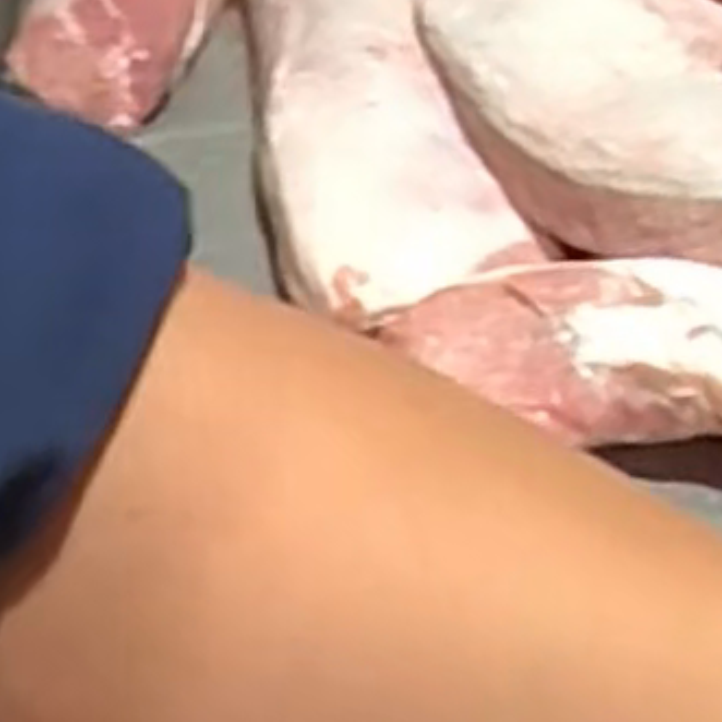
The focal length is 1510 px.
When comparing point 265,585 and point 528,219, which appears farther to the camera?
point 528,219

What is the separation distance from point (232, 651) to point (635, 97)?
1.886ft

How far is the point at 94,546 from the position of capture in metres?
0.218

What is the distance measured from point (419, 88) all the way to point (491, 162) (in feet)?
0.188

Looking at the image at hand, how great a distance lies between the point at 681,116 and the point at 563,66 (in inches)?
3.48

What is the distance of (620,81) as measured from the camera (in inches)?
30.13

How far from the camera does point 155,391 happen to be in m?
0.220

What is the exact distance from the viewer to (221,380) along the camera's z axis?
0.741 feet

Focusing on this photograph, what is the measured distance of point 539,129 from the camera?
0.747 metres

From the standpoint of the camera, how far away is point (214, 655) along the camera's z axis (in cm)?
21.9

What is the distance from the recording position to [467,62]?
2.589 feet

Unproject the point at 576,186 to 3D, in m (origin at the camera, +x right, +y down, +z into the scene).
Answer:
(0.104, -0.084, 0.728)

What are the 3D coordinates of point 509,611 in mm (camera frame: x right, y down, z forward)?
(22, 37, 219)

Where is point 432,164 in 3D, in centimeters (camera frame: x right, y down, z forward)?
(3.7, -9.9, 77.8)

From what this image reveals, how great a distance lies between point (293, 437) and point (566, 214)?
534mm

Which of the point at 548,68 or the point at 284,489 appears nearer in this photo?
the point at 284,489

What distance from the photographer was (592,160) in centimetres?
73.1

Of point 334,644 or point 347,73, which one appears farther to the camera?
point 347,73

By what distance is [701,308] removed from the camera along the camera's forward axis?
2.185 ft

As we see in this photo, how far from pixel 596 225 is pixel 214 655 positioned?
54.1 centimetres

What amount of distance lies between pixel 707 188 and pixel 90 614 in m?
0.527
